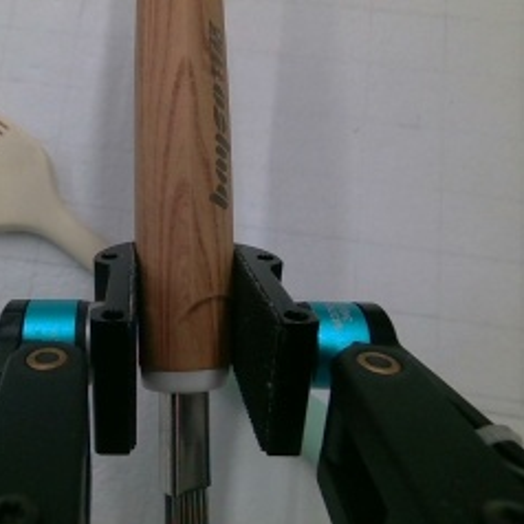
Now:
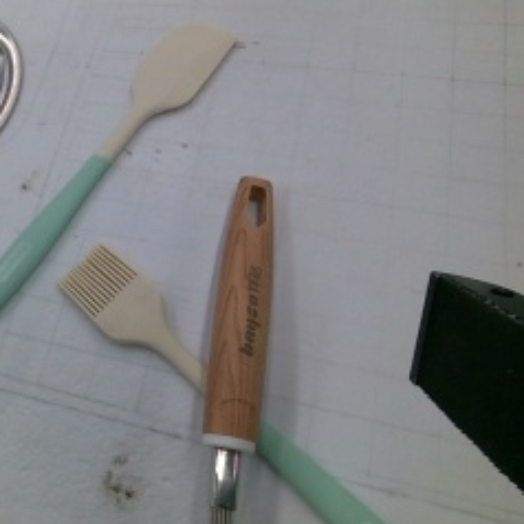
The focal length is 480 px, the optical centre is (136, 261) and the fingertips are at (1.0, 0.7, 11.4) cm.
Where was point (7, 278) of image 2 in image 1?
out of view
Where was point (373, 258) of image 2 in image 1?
[347, 83]
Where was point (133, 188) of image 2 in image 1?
out of view
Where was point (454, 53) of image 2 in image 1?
out of view
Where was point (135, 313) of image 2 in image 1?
[9, 186]
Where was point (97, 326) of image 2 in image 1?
out of view
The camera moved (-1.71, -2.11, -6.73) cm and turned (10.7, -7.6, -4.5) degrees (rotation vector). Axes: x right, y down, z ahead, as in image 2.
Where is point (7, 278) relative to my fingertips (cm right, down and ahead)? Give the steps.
In image 1: out of view, so can't triangulate
Depth by eye: about 23.3 cm
Right of the camera = (x - centre x) * depth / focal length = (7 - 136) * 23.3 / 480 = -6.3 cm
Down from the camera = (y - centre y) * depth / focal length = (278 - 261) * 23.3 / 480 = 0.8 cm
Offset = (right, down, depth) - fingertips = (-6.3, 0.8, 23.3) - (1.0, 0.7, 11.4) = (-7.3, 0.1, 11.9) cm
Would closing now pinch that exact spot? no
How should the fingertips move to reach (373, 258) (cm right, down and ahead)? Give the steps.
In image 1: (347, 83)
Lens distortion: small
Without the rotation = (347, 83) rotated by (-10.7, 7.6, 4.5) degrees = (426, 190)
Shift in y = 190 - 258 = -68 px
Pixels from centre = 190 - 261 = -71 px
Depth = (focal length * move down - pixels from centre * move ahead) / shift = (480 * (-2.11) - (-71) * (-6.73)) / (-68) = (-1012.8 - 477.83) / (-68) = -1490.63 / (-68) = 21.9 cm
Right of the camera = (x - centre x) * depth / focal length = (373 - 136) * 21.9 / 480 = 10.8 cm
Down from the camera = (y - centre y) * depth / focal length = (258 - 261) * 21.9 / 480 = -0.1 cm
Offset = (right, down, depth) - fingertips = (10.8, -0.1, 21.9) - (1.0, 0.7, 11.4) = (9.8, -0.8, 10.5) cm
Would closing now pinch that exact spot? no
